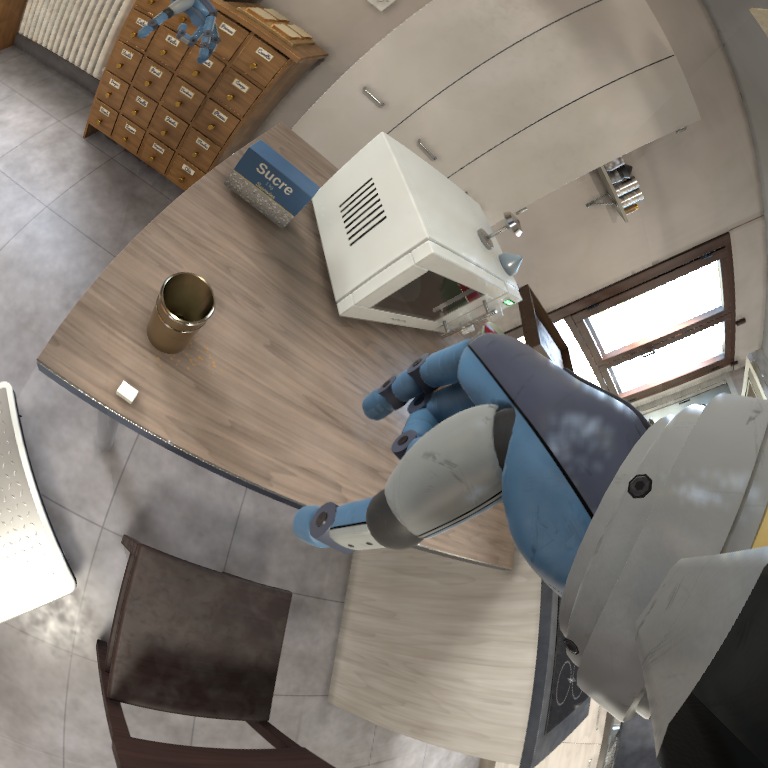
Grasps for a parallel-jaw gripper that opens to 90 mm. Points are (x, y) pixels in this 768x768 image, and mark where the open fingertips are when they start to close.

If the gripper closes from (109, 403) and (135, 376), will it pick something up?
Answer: Yes

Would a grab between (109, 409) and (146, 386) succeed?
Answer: Yes

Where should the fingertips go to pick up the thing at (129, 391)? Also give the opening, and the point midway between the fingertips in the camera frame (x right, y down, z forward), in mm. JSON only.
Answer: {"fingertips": [[119, 405], [134, 382]], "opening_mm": 40, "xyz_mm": [-338, 13, 380]}

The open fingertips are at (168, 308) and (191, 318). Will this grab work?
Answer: No

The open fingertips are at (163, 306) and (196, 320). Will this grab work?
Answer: No

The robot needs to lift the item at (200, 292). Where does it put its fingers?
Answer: [[154, 292], [209, 325]]

